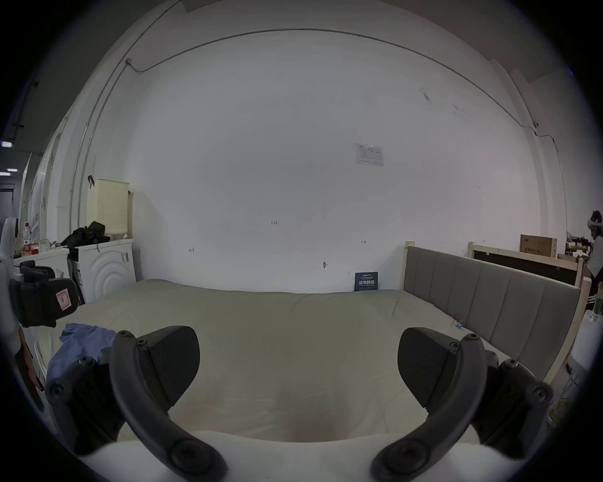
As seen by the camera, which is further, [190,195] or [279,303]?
[190,195]

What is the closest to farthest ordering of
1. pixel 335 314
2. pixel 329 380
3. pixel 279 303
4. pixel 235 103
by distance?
pixel 329 380 → pixel 335 314 → pixel 279 303 → pixel 235 103

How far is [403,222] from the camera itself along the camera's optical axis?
3.835ft

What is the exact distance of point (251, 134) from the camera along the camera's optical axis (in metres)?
1.100

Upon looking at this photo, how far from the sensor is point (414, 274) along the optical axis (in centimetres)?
98.2

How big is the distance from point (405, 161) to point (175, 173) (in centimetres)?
178.8

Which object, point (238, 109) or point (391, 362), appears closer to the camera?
point (391, 362)

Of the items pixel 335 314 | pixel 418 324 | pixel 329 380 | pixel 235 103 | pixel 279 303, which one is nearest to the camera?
pixel 329 380

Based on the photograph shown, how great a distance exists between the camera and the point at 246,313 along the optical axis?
0.809 meters

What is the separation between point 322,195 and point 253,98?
95.7cm

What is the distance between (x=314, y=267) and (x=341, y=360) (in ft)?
2.400

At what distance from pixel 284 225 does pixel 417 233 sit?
1001 millimetres

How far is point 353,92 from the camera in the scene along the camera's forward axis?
1.075 m

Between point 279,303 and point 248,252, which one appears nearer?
point 279,303

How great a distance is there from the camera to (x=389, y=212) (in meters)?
1.164

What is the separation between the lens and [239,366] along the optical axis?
443 millimetres

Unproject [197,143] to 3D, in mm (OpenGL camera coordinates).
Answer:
(-804, 755, -1090)

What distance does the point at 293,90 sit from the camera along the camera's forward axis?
3.505ft

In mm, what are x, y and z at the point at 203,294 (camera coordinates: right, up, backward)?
(-625, -337, -999)

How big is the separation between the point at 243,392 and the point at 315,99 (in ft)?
5.515

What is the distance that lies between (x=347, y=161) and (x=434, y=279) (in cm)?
93.0

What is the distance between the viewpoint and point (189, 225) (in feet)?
3.772

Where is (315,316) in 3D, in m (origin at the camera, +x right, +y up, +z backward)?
(0.067, -0.362, -0.811)
